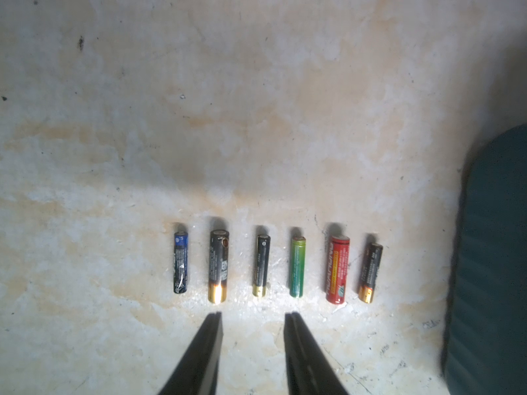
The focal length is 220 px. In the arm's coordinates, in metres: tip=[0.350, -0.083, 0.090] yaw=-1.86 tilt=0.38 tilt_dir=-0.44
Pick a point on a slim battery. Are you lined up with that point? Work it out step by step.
Slim battery: pixel (263, 239)
Spot straight below the gripper: (254, 261)
Error right in the image ≈ 0.007 m
Error up in the image ≈ 0.016 m
Image right, in the arm's axes = (cos(yaw), sin(yaw)) = (cos(-1.86), sin(-1.86)) = (-0.285, -0.958)
Image up, in the arm's axes = (-sin(yaw), cos(yaw)) = (0.958, -0.285)
Move = error right × image right + error up × image up = 0.007 × (-0.285, -0.958) + 0.016 × (0.958, -0.285) = (0.013, -0.011) m
New position = tip + move = (0.350, -0.083) + (0.013, -0.011) = (0.363, -0.094) m
Distance to move = √(0.013² + (-0.011)²) = 0.017 m
Lined up (within 0.02 m)? 0.017 < 0.02, so yes
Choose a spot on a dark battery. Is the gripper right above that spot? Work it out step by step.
Dark battery: pixel (219, 236)
Spot straight below the gripper: (254, 261)
Error right in the image ≈ -0.023 m
Error up in the image ≈ 0.019 m
Image right, in the arm's axes = (cos(yaw), sin(yaw)) = (cos(-1.86), sin(-1.86)) = (-0.285, -0.958)
Image up, in the arm's axes = (-sin(yaw), cos(yaw)) = (0.958, -0.285)
Move = error right × image right + error up × image up = -0.023 × (-0.285, -0.958) + 0.019 × (0.958, -0.285) = (0.025, 0.017) m
New position = tip + move = (0.350, -0.083) + (0.025, 0.017) = (0.375, -0.066) m
Distance to move = √(0.025² + 0.017²) = 0.030 m
Lined up (within 0.02 m)? 0.030 ≥ 0.02, so no
